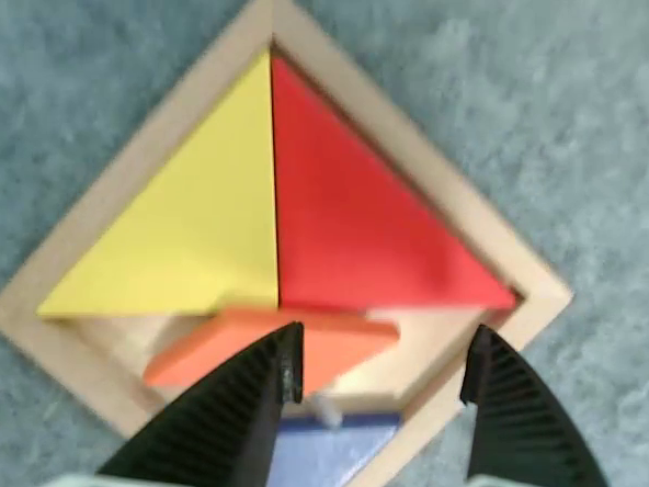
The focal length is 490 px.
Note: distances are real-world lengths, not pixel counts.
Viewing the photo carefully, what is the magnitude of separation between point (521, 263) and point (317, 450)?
0.268ft

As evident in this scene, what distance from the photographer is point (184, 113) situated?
5.27 inches

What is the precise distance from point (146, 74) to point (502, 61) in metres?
0.102

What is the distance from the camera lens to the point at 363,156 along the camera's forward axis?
136 mm

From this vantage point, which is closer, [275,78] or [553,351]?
[275,78]

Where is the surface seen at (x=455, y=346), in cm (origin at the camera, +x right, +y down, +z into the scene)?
(4.1, 3.2, 15.2)

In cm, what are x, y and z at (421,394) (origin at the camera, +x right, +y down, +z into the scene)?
(3.0, 4.7, 15.2)

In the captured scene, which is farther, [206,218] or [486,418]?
[206,218]

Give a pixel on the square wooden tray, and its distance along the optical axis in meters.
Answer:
(411, 157), 0.138 meters

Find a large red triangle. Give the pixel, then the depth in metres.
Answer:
[355, 224], 0.139 metres

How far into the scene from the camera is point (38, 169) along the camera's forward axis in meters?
0.145

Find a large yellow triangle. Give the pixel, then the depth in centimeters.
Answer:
[191,236], 13.8 centimeters

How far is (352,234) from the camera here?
13.9 cm

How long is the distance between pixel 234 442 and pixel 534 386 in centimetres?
5.8

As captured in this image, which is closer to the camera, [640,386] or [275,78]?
[275,78]

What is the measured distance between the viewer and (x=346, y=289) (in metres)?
0.141

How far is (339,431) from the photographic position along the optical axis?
0.483ft

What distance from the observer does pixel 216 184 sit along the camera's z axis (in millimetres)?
136

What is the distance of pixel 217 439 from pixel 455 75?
0.376 feet

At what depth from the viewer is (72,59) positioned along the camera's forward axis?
141mm
